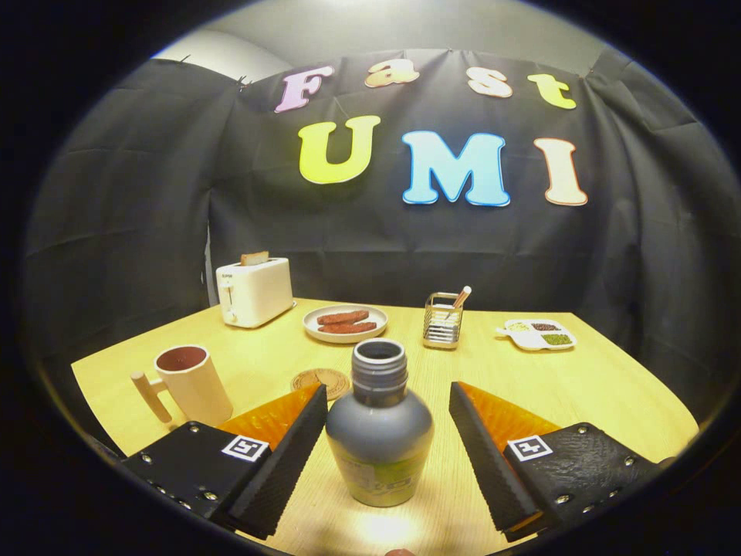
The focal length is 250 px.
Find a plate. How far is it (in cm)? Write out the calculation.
Position in the image: (375, 315)
Opposite edges: (302, 323), (387, 323)
Span in the image = 387 − 302 = 85 px
True span ≈ 18.3 cm
Distance from the camera = focal length × true span ÷ span in the image = 250 × 18.3 ÷ 85 = 53.8 cm
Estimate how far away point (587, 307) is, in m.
0.597
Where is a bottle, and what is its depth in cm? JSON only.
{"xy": [379, 419], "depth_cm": 10.5}
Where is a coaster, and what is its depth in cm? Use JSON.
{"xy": [331, 377], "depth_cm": 34.2}
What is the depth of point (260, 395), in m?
0.280
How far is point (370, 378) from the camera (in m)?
0.103
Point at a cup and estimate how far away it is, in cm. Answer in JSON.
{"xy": [184, 364], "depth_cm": 22.0}
